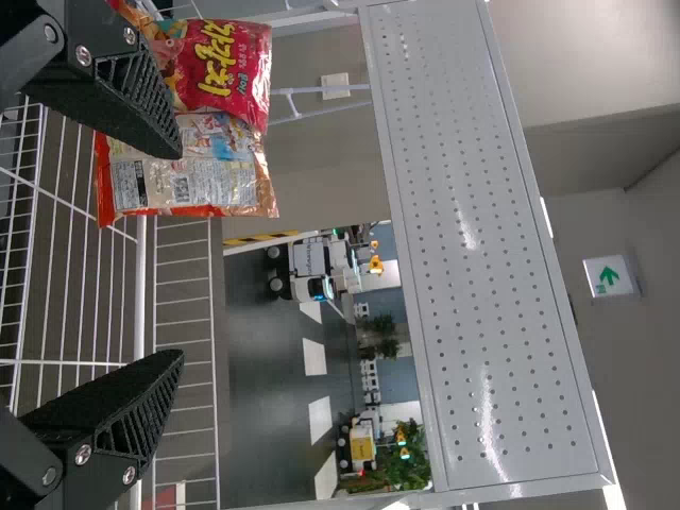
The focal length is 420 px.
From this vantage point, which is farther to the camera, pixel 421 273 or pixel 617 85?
pixel 617 85

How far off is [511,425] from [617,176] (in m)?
2.18

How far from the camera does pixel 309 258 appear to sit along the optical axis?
14.955 ft

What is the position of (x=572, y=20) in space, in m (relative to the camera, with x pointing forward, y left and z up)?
(1.763, -0.967, 0.989)

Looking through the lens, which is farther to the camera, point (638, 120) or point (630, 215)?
point (630, 215)

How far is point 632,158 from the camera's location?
1973 mm

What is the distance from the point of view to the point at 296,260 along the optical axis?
4.56 m

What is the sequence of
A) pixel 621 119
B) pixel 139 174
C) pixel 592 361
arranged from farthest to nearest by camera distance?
pixel 592 361
pixel 621 119
pixel 139 174

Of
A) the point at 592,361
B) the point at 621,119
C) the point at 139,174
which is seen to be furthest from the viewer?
the point at 592,361

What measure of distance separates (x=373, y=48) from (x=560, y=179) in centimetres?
184.1

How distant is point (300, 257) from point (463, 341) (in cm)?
411.7

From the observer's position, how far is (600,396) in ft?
7.33

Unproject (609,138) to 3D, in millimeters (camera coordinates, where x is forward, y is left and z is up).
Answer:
(1780, -1135, 490)

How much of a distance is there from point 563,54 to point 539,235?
1.58m

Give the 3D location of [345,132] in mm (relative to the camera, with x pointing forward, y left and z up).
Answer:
(1745, -5, 502)

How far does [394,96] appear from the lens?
0.60 metres

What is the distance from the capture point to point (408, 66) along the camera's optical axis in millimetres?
613

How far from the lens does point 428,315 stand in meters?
0.51

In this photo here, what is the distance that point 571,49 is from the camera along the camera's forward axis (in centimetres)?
172.1

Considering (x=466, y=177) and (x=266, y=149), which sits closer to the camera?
(x=466, y=177)

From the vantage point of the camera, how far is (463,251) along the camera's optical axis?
52.7cm

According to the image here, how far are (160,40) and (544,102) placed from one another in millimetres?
1560

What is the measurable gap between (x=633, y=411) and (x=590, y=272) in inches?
30.22
